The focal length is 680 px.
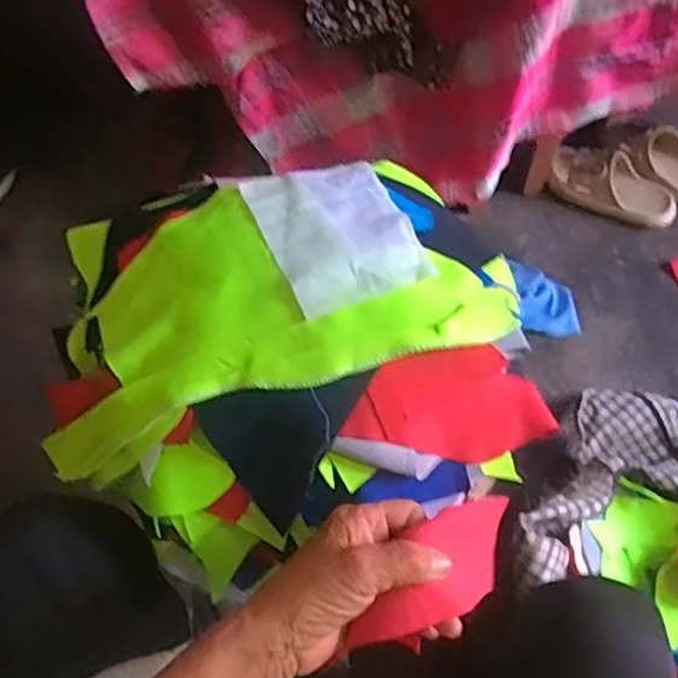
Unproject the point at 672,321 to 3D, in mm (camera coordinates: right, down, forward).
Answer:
(518, -27, 1045)

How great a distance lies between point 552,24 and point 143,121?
2.239 feet

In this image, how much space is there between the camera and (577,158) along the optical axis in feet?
3.758

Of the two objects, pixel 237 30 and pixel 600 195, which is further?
pixel 600 195

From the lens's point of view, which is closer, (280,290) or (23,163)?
(280,290)

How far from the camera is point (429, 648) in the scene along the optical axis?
762 millimetres

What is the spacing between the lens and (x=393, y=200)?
1.759 ft

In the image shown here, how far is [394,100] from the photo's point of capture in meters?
0.897

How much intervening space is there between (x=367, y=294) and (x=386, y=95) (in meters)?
0.510

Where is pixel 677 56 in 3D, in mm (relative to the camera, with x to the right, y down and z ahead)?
(398, -332, 798)

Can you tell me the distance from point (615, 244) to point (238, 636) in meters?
0.966

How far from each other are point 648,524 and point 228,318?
2.195 ft

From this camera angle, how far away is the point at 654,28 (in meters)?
0.760

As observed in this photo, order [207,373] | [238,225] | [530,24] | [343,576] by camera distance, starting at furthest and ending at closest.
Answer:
1. [530,24]
2. [238,225]
3. [207,373]
4. [343,576]

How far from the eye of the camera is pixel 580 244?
3.617 feet

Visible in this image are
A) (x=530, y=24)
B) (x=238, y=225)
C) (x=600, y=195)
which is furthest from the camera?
(x=600, y=195)

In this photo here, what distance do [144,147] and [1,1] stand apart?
281 millimetres

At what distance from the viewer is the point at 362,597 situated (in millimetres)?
353

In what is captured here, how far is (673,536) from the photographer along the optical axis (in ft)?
2.819

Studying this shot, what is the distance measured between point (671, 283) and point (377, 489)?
32.40 inches

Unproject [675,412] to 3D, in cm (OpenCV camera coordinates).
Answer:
(45.1, 9.9, 90.1)

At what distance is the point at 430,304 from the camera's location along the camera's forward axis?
0.475m

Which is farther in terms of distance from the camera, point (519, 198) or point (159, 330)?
point (519, 198)
